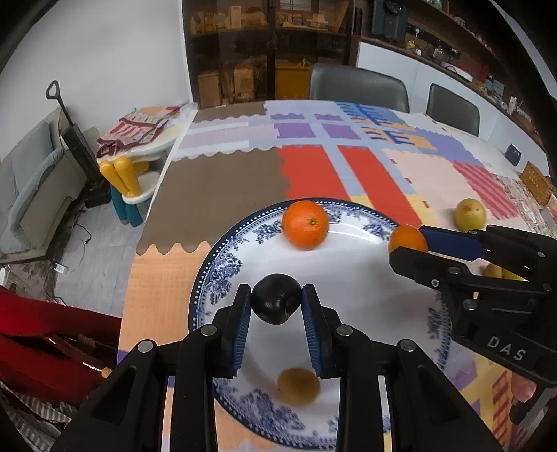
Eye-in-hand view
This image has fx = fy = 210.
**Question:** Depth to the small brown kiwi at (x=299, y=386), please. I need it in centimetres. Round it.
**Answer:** 10 cm

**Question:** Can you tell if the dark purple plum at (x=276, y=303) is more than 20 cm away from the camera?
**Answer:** no

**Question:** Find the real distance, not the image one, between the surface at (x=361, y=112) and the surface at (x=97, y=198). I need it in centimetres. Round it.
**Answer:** 180 cm

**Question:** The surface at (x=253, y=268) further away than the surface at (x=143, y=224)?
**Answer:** no

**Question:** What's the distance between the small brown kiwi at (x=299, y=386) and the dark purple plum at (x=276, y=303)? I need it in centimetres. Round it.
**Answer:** 5 cm

